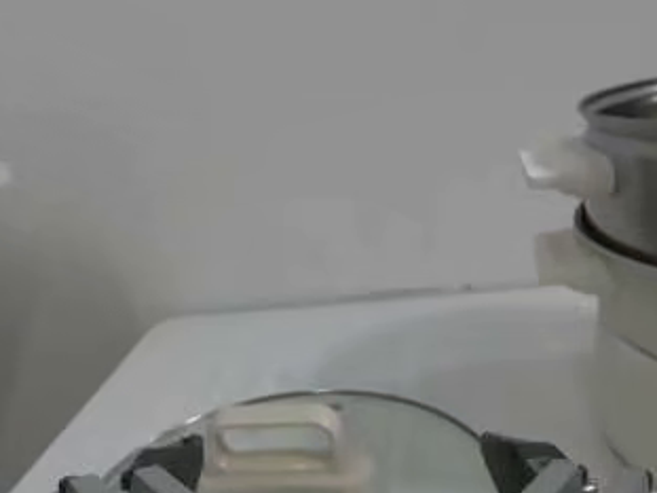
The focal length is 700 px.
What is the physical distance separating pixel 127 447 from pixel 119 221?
326 mm

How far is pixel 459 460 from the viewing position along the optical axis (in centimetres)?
46.4

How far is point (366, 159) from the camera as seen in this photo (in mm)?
737

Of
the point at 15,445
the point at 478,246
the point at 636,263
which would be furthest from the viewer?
the point at 15,445

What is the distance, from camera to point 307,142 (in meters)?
0.740

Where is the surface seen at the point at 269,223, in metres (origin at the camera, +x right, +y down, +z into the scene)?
(-0.066, -0.025, 0.771)

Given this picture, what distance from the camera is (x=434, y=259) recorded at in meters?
0.759

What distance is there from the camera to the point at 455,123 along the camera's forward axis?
715 mm

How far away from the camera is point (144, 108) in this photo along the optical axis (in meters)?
0.752

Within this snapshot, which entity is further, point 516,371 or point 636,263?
point 516,371

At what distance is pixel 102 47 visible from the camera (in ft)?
2.429

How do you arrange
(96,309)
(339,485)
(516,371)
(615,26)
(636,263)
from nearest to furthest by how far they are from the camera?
(636,263)
(339,485)
(516,371)
(615,26)
(96,309)

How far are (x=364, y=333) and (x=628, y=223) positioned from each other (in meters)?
0.356

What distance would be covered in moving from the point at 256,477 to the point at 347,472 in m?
0.058

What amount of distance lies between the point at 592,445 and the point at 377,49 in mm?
427

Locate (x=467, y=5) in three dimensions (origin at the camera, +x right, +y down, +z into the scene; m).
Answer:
(0.133, -0.230, 0.682)

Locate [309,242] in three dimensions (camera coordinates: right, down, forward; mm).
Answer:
(-22, -4, 771)

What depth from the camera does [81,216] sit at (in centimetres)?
79.7

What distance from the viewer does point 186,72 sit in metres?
0.736

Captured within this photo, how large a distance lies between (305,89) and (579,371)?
15.08 inches

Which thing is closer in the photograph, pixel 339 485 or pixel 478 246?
pixel 339 485

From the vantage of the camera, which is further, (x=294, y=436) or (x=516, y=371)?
(x=516, y=371)

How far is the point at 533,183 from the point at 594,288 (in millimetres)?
72
